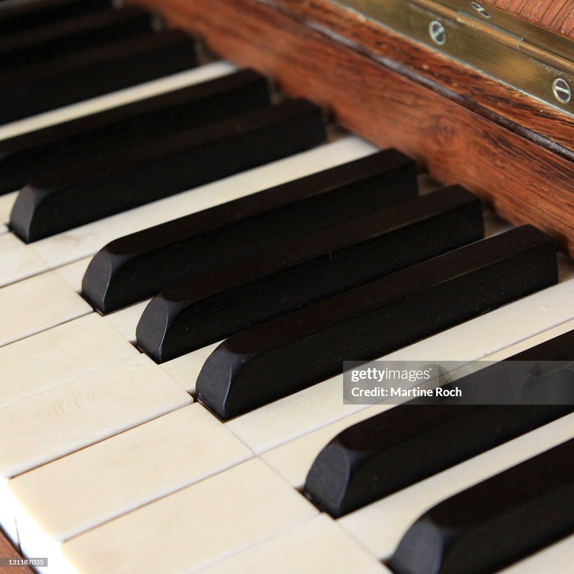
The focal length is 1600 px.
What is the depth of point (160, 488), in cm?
28.6
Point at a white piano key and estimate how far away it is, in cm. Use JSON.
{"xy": [195, 199], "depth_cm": 37.4}
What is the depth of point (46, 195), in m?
0.36
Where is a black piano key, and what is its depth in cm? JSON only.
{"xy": [374, 320], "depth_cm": 31.3}
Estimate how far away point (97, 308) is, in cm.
33.8
